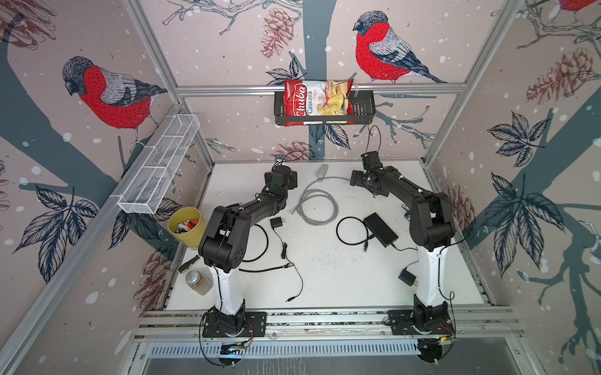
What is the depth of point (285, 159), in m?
1.269
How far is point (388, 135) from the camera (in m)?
1.167
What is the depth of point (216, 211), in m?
0.544
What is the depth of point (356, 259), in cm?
89.2
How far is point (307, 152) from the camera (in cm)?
123.9
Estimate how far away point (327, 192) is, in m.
1.089
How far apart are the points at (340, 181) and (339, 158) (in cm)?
17.8
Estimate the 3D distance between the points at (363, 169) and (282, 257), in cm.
46.1
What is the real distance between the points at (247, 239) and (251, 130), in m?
0.710
